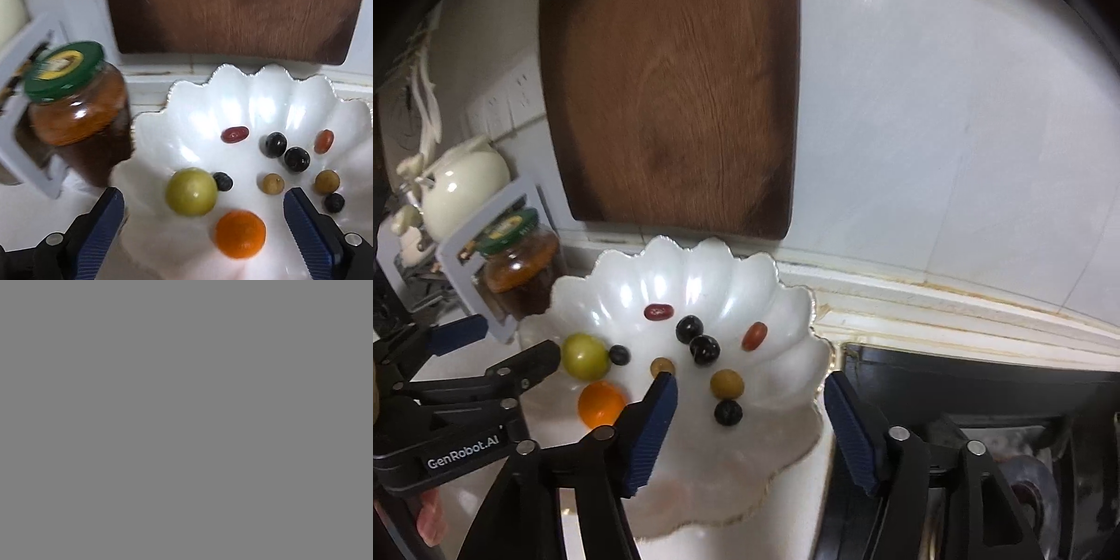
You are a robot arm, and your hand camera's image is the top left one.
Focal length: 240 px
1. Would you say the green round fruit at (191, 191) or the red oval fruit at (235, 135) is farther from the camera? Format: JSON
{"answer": "red oval fruit"}
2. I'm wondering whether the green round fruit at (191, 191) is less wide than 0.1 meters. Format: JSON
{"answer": true}
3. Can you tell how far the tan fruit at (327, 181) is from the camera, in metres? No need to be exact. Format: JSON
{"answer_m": 0.22}
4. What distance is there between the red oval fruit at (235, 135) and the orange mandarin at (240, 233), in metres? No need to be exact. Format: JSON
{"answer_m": 0.12}
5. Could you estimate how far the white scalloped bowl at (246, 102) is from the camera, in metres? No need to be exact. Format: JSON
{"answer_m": 0.29}
